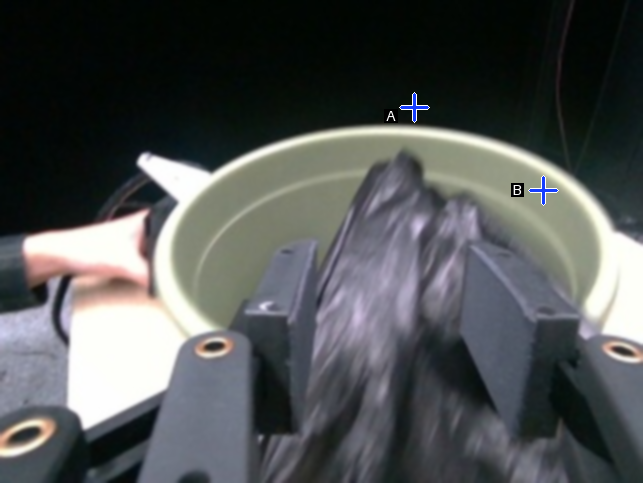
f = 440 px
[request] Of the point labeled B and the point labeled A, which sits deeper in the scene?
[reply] point labeled A
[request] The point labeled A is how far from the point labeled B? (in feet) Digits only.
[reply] 4.1
